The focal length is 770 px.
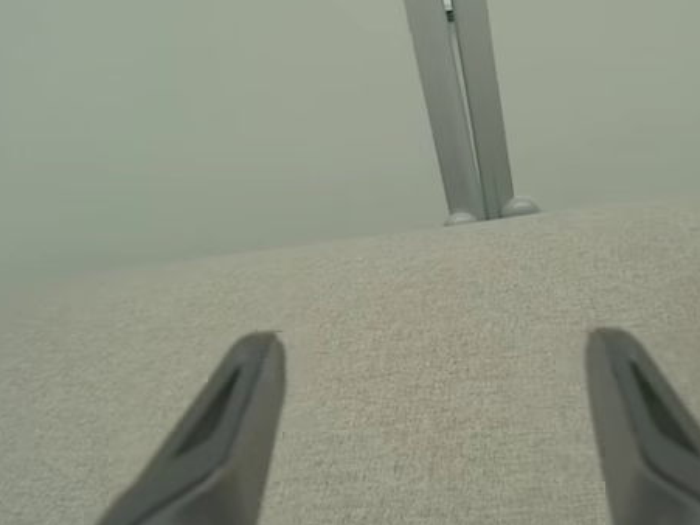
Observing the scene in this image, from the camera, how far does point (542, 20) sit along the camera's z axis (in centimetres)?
63.9

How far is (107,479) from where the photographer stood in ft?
1.060

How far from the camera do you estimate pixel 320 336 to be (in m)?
0.385

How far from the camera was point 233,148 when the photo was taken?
2.393 ft

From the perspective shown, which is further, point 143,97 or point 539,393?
point 143,97

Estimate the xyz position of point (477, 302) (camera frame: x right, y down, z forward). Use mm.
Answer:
(64, 20, 374)

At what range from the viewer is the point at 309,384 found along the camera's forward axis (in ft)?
1.156

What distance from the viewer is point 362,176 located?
2.361 ft

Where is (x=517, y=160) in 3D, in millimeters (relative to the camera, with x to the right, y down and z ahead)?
(157, -94, 703)

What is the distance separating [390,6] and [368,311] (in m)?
0.341

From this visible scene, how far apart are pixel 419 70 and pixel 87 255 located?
398 mm

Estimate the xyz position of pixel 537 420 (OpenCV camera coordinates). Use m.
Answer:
(0.072, 0.060, 0.287)

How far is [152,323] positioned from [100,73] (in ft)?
1.166

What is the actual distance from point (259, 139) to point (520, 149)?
0.790ft

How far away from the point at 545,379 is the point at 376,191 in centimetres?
43.8

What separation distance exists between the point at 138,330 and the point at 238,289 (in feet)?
0.199

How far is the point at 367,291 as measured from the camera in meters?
0.414

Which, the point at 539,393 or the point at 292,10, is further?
the point at 292,10

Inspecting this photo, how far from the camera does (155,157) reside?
0.747 meters

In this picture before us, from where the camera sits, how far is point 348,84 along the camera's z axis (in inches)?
26.69
